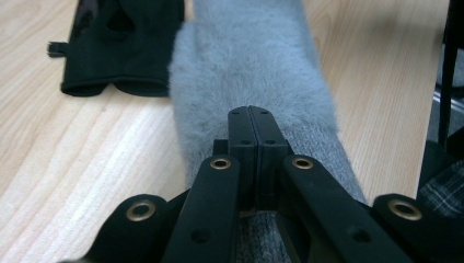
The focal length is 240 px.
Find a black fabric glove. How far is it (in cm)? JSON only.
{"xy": [116, 52], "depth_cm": 18.1}
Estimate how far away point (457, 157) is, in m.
0.264
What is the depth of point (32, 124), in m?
0.169
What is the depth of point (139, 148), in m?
0.169
